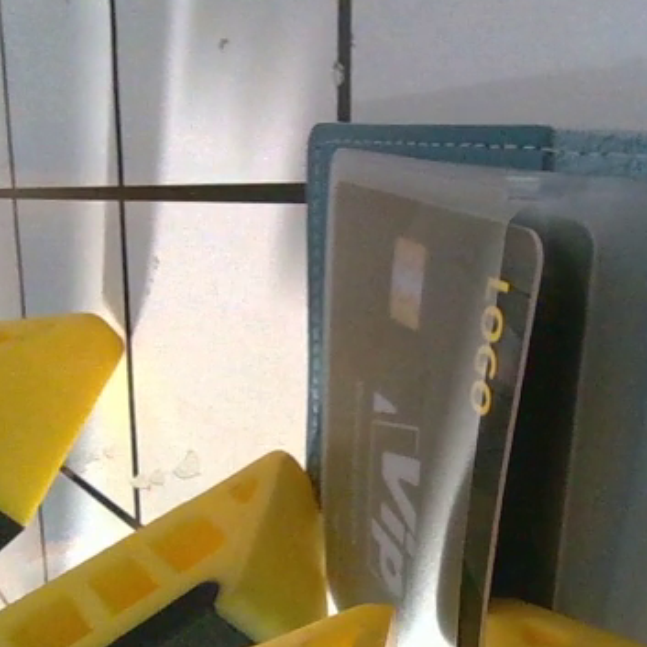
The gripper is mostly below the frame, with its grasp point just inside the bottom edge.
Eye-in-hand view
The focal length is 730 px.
Input: What two moves in the plane normal to the approach direction would put the TCP in line with the dark credit card at (427, 404)? In millimeters, please. Return JSON. Count right and down as positive.
Output: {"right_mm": -1, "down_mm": -26}
Input: If the end effector should aim straight at the teal card holder at (435, 151), what in-plane move is needed? In millimeters, please. Return JSON. Positive means right and down.
Output: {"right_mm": 0, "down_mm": -53}
Input: Say the depth of the teal card holder at (435, 151). In millimeters, please. Return JSON.
Output: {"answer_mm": 109}
Input: What advance is still needed to bring the fingertips level with the dark credit card at (427, 404)? In millimeters, please. Return JSON.
Output: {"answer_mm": 15}
